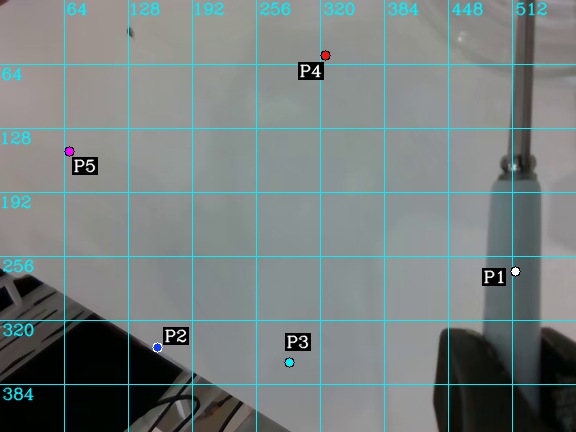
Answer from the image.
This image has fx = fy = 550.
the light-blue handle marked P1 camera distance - 11.1 cm
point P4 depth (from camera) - 18.2 cm
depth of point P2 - 40.6 cm
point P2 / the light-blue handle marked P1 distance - 33.6 cm
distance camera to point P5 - 32.9 cm
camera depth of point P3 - 30.3 cm
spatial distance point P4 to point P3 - 18.0 cm
